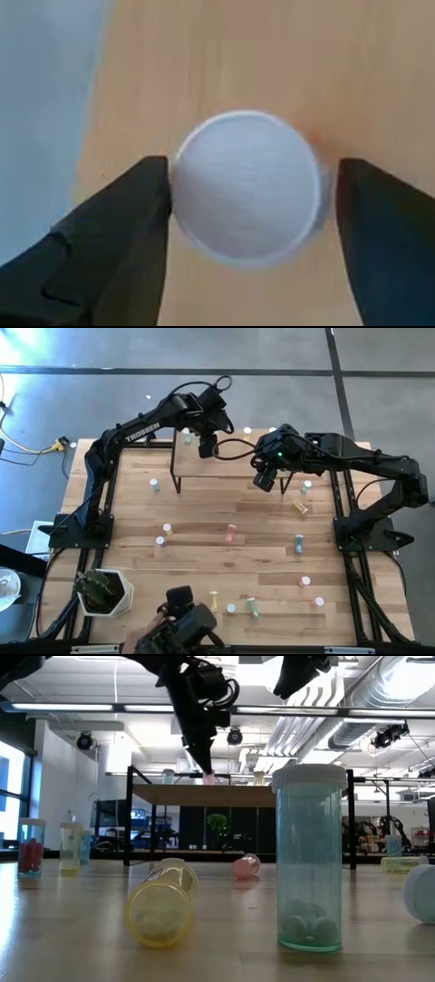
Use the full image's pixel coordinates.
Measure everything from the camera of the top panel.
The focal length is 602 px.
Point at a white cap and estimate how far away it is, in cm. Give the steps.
Position in the image: (245, 184)
Endpoints: (248, 112), (248, 266)
Size in pixels = 266 - 112 = 154 px
True size: about 2.5 cm
Depth = focal length * true size / size in pixels = 602 * 2.5 / 154 = 9.8 cm
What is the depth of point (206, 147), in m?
0.100
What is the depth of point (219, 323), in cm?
16.1
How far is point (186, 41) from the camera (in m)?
0.168
